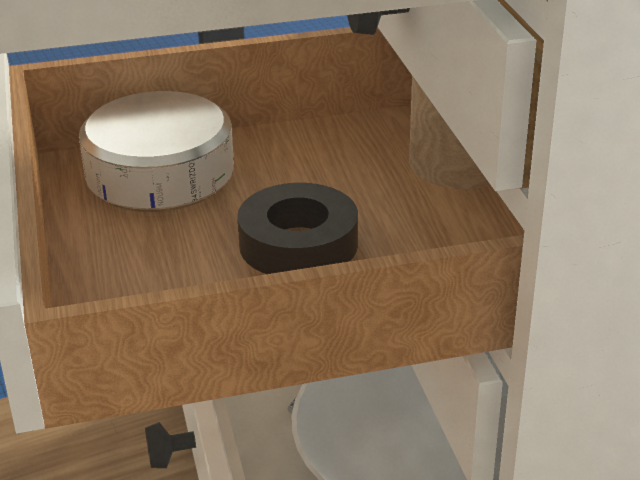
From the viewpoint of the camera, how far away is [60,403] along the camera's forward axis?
49.5cm

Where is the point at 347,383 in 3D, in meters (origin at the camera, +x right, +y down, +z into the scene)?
(0.018, 0.093, 0.752)

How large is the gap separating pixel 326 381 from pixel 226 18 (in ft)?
1.210

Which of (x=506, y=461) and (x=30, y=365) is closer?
(x=30, y=365)

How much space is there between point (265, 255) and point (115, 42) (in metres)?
2.475

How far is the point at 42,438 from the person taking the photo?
2.521 ft

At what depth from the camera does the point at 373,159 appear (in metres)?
0.682

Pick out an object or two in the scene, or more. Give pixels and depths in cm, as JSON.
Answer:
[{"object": "can", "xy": [157, 151], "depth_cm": 62.3}]

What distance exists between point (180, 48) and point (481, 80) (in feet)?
0.835

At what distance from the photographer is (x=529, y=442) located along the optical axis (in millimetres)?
543

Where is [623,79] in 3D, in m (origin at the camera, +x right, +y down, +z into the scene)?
(0.116, -0.061, 0.444)

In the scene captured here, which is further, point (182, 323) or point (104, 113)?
point (104, 113)

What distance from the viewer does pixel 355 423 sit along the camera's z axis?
74.0cm

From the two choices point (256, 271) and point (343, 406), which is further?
point (343, 406)

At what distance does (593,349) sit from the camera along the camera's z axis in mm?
520

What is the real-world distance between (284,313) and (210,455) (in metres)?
0.166

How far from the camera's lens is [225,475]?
2.037 feet

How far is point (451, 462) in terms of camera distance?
0.714 m
